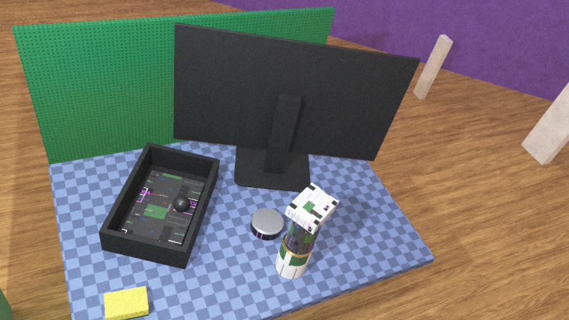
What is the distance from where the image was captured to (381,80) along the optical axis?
3.730 ft

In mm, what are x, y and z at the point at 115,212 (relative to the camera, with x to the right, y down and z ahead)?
(-393, 122, 1078)

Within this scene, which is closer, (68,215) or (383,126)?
(68,215)

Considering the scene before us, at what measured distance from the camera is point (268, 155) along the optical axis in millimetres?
1283

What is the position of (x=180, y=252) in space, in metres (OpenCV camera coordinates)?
(-0.235, 0.207, 1.042)

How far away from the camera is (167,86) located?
142.5cm

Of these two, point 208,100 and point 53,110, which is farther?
point 53,110

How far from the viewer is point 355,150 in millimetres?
1315

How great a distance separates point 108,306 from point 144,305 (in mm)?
72

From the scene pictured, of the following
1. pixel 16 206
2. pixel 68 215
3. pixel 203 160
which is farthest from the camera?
pixel 16 206

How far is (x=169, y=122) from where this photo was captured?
5.047 ft

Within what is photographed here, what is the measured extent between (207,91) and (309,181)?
40.0 cm

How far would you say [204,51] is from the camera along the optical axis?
106.7 centimetres

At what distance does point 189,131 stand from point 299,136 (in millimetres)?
297

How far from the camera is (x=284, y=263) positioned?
3.552 ft

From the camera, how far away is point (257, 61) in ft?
3.576

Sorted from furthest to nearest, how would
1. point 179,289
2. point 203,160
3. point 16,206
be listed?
1. point 16,206
2. point 203,160
3. point 179,289

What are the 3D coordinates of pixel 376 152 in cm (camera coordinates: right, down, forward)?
(26.1, -2.3, 132.0)

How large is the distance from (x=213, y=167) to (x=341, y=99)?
38.0 centimetres

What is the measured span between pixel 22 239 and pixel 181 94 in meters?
1.134

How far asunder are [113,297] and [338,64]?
0.723 metres

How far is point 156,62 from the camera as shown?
1.347 metres

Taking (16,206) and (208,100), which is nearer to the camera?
(208,100)
